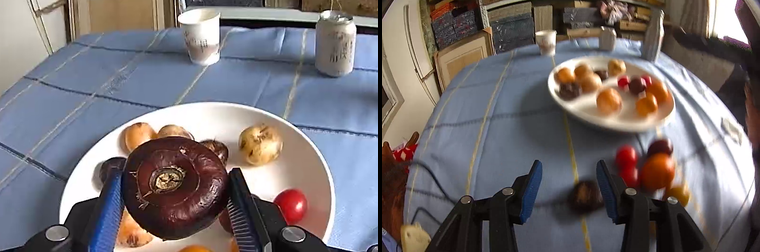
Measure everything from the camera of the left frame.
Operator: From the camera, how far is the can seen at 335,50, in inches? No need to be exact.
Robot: Close to 16 in.
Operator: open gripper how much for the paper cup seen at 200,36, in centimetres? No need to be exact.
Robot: It's about 6 cm across.
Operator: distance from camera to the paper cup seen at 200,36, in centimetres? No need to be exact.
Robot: 50 cm.
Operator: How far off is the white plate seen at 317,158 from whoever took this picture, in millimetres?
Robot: Around 270 mm.
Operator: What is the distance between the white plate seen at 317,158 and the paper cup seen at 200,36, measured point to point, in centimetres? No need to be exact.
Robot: My estimate is 30 cm.
